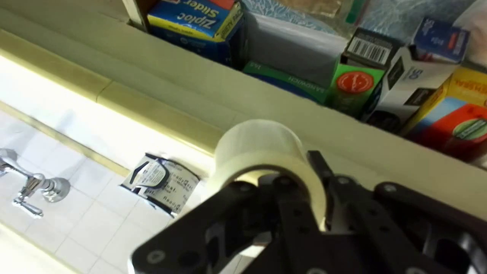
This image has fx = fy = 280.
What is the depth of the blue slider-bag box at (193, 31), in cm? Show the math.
Real size ≈ 12.1 cm
Edge pixels: (150, 29), (246, 35)
Apparent size = √((246 − 150)² + (35 − 29)²) = 96 px
Depth = focal length × real size ÷ apparent size = 280 × 12.1 ÷ 96 = 35.3 cm
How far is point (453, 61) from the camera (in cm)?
23.7
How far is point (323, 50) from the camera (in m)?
0.34
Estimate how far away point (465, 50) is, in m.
0.24
